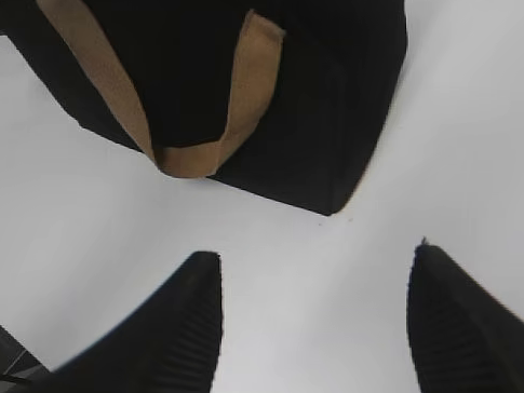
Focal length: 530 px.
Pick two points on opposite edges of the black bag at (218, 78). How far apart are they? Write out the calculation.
Physical span ≈ 26.7 cm
Edges: (40, 78), (397, 78)
Span in pixels = 397 - 40 = 357 px
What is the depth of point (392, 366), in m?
0.399
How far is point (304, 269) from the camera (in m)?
0.420
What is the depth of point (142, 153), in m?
0.452
